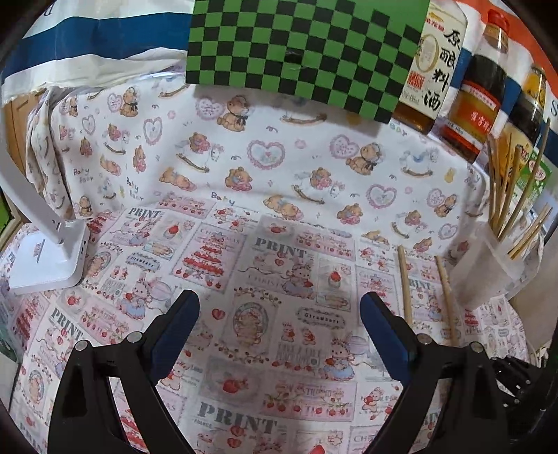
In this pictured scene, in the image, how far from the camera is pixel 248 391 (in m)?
0.12

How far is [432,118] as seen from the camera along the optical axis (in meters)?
0.17

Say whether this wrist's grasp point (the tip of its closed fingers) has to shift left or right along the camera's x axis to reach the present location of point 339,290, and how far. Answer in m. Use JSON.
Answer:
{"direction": "right", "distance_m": 0.060}

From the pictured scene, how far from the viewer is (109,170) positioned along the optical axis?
23.3 cm

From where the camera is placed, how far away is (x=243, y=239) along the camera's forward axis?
0.728 ft

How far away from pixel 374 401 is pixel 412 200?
214mm

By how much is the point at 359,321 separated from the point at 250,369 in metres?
0.11

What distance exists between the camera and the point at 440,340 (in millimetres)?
166

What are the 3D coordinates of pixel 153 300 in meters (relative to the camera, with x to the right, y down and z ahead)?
(-0.104, 0.056, 0.153)

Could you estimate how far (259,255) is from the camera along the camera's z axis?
211mm

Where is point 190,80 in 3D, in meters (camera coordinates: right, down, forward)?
(-0.073, -0.127, 0.134)

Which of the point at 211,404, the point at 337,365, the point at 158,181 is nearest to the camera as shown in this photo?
the point at 211,404

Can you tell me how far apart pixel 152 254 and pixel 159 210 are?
0.07m

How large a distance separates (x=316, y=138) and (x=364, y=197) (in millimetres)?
88

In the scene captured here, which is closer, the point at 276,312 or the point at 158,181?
the point at 276,312

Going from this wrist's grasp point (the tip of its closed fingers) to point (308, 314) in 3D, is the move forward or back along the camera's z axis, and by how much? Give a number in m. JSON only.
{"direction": "forward", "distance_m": 0.044}

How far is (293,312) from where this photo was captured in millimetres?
173

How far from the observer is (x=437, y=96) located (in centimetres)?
14.5

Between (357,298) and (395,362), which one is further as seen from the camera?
(357,298)

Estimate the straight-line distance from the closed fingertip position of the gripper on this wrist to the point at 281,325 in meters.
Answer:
0.05

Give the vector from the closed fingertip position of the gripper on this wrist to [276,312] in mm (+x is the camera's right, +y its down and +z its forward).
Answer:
(-1, 31, 40)

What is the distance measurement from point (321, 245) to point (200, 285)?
0.14 m

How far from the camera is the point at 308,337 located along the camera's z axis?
0.16 meters

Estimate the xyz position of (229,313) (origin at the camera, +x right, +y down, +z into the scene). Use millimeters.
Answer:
(-39, 65, 161)

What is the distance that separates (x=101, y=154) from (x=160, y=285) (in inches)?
8.66

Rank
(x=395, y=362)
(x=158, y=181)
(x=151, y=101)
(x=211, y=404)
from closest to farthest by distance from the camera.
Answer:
1. (x=395, y=362)
2. (x=211, y=404)
3. (x=151, y=101)
4. (x=158, y=181)

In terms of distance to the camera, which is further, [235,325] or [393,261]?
[393,261]
